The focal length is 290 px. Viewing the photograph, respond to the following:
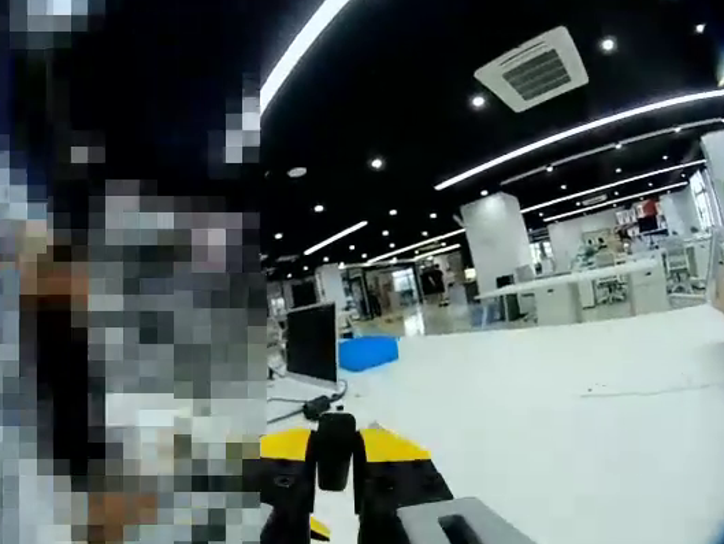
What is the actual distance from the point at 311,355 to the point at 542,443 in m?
0.679

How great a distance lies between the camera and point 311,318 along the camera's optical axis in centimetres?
87.5

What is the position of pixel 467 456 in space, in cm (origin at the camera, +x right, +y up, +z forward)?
(16.5, -27.4, 34.8)

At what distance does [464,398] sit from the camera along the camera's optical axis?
599 mm

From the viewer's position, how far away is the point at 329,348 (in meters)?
0.776

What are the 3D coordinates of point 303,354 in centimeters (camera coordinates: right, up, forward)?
(-18.6, -26.1, 87.7)

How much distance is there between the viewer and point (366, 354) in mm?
1042

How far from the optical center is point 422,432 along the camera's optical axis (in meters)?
0.470

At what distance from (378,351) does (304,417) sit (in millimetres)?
489

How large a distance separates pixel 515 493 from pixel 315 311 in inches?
28.58

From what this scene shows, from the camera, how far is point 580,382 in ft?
1.536

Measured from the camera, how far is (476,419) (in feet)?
1.539

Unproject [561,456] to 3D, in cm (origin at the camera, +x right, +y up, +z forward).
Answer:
(28.2, -24.4, 26.2)

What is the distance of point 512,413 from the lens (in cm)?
45.2

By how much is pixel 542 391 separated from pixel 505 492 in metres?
0.352

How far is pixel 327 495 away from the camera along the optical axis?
30.4 centimetres
